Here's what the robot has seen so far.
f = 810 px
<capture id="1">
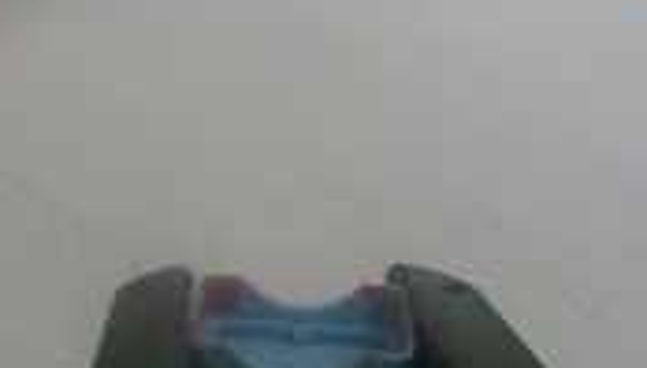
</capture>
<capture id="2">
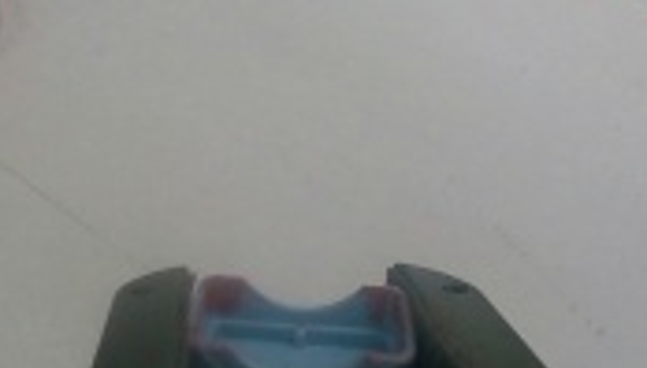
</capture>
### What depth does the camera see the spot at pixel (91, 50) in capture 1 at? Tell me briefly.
Estimated at 255 mm.

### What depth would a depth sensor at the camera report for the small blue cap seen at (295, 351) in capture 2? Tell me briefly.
79 mm from the camera.

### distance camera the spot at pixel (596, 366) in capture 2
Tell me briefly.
205 mm from the camera.

